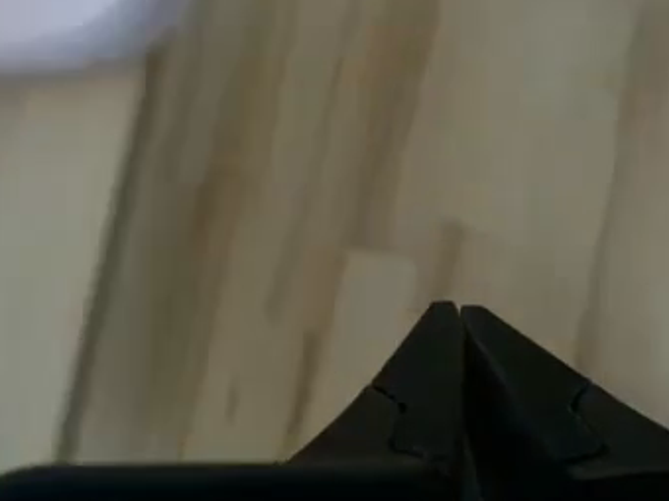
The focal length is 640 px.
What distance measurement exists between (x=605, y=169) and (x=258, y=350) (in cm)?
22.1

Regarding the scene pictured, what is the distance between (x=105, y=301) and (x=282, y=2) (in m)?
0.225

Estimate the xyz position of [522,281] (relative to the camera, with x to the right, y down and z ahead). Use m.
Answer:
(0.102, 0.017, 0.339)

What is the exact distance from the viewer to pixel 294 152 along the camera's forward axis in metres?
0.383

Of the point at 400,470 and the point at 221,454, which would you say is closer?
the point at 400,470

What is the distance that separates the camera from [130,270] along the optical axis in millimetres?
408

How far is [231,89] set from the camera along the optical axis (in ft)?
1.303

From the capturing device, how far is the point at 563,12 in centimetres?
34.1

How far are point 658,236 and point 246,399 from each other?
247mm

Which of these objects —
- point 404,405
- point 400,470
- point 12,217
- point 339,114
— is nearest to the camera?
point 400,470

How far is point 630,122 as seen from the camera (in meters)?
0.327

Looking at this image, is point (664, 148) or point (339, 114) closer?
point (664, 148)

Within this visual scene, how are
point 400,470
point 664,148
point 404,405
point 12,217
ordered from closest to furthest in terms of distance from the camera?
point 400,470, point 404,405, point 12,217, point 664,148

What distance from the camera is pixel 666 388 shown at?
314 mm

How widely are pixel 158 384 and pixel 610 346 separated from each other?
26.2 cm

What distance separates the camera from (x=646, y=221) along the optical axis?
1.056 ft

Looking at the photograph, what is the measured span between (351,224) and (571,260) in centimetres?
12.5

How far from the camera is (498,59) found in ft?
1.148

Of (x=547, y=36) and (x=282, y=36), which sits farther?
(x=282, y=36)

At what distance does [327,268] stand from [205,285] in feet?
0.252

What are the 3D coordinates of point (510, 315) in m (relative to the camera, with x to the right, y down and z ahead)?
(0.096, 0.035, 0.340)

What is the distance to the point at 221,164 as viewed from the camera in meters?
0.396

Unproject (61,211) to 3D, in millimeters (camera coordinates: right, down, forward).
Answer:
(-103, -15, 255)
